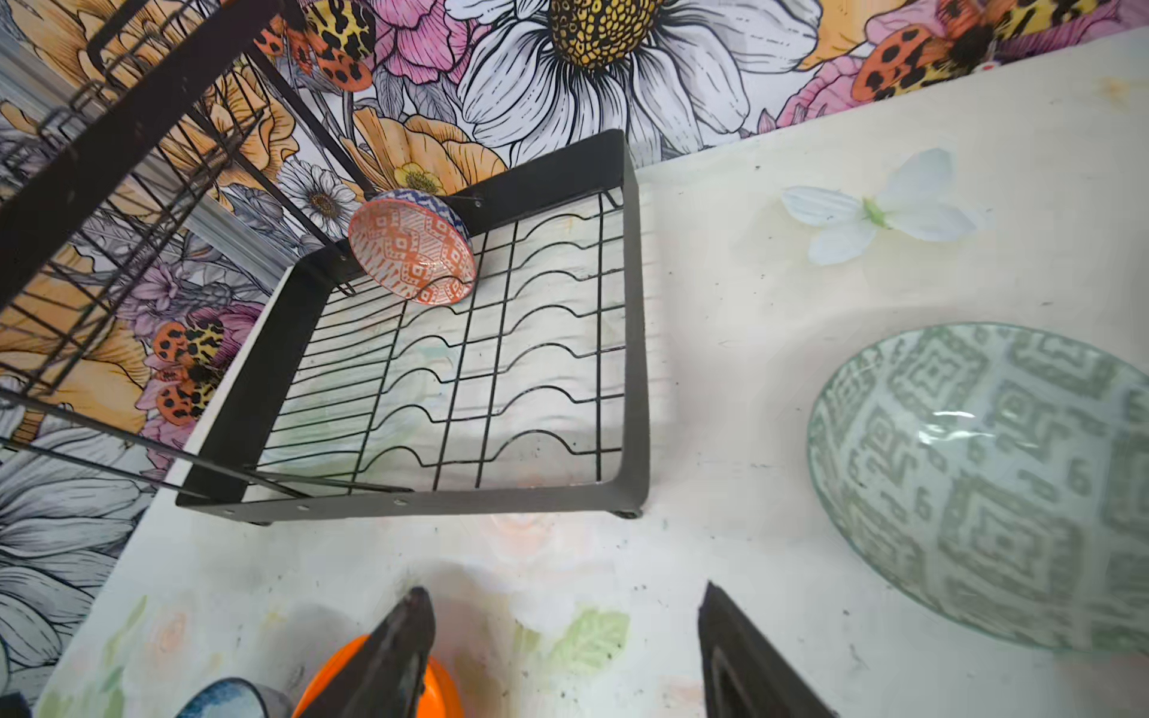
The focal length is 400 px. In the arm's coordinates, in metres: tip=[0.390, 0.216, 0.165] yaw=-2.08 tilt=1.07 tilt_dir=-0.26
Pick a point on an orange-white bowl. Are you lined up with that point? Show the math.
Orange-white bowl: pixel (410, 246)
Spot straight below the gripper: (686, 626)
Offset right in the picture ≈ -0.197 m
Offset up in the picture ≈ 0.286 m
Picture right, in the arm's axes = (cos(yaw), sin(yaw)) = (cos(-2.08), sin(-2.08)) = (-0.487, -0.873)
Picture up, in the arm's axes = (-sin(yaw), cos(yaw)) = (0.873, -0.487)
Move = offset right × picture right + offset up × picture up = -0.197 × (-0.487, -0.873) + 0.286 × (0.873, -0.487) = (0.346, 0.033) m
Goal = tip + move = (0.390, 0.216) + (0.346, 0.033) = (0.736, 0.249) m
Distance to move = √(0.346² + 0.033²) = 0.348 m
Lined up (within 0.02 m)? 0.348 ≥ 0.02, so no
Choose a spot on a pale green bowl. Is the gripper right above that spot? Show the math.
Pale green bowl: pixel (994, 486)
Spot straight below the gripper: (686, 626)
Offset right in the picture ≈ 0.155 m
Offset up in the picture ≈ 0.056 m
Picture right, in the arm's axes = (cos(yaw), sin(yaw)) = (cos(-2.08), sin(-2.08)) = (-0.487, -0.873)
Picture up, in the arm's axes = (-sin(yaw), cos(yaw)) = (0.873, -0.487)
Move = offset right × picture right + offset up × picture up = 0.155 × (-0.487, -0.873) + 0.056 × (0.873, -0.487) = (-0.027, -0.163) m
Goal = tip + move = (0.390, 0.216) + (-0.027, -0.163) = (0.363, 0.053) m
Distance to move = √((-0.027)² + (-0.163)²) = 0.165 m
Lined up (within 0.02 m)? 0.165 ≥ 0.02, so no
